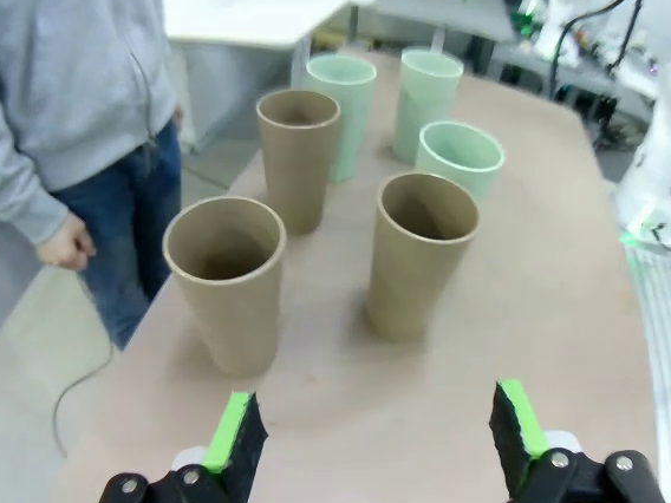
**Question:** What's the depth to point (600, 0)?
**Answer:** 211.4 centimetres

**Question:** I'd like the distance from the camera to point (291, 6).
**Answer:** 127.4 centimetres

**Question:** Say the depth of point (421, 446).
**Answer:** 35.9 centimetres

